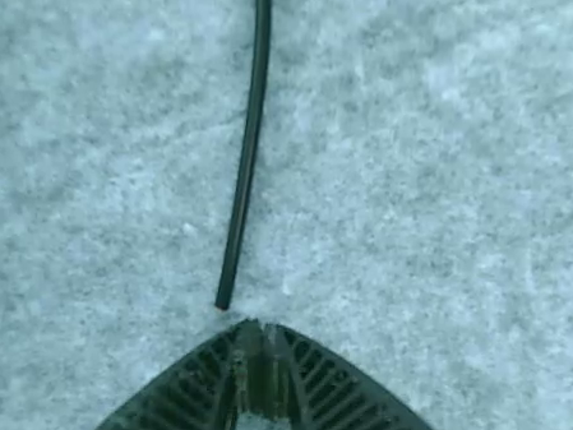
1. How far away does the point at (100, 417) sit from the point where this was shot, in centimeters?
About 13.2 cm
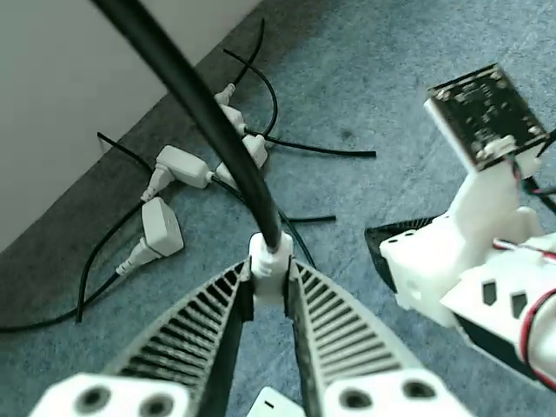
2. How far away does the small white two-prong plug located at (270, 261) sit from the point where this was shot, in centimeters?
About 12.3 cm
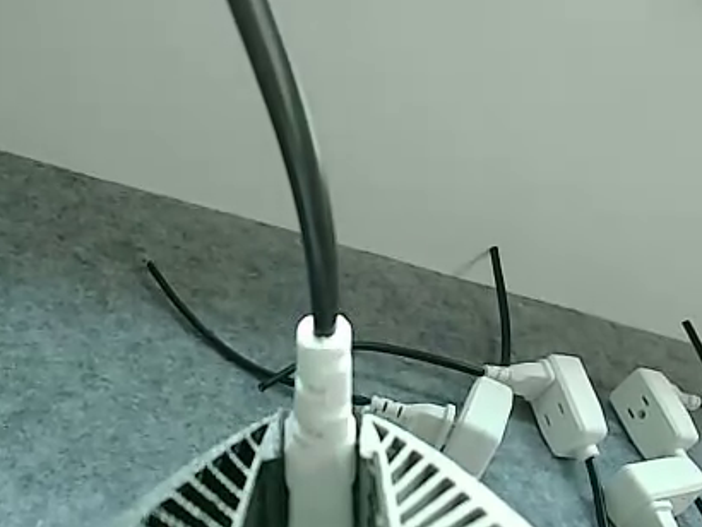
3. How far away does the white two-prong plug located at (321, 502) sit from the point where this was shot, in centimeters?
About 12.5 cm
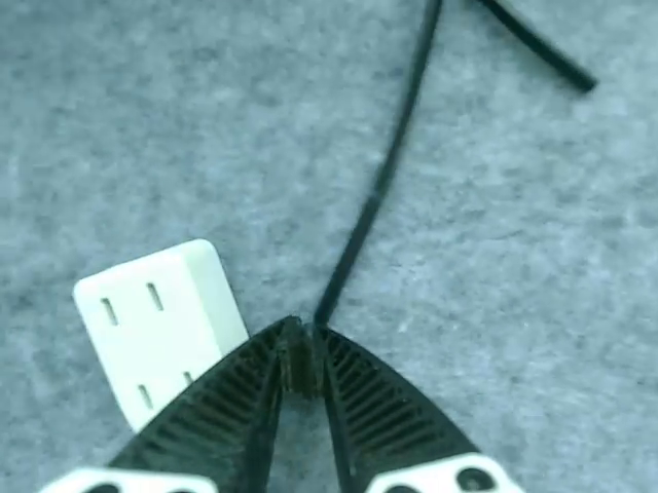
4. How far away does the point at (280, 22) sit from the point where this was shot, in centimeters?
About 12.3 cm
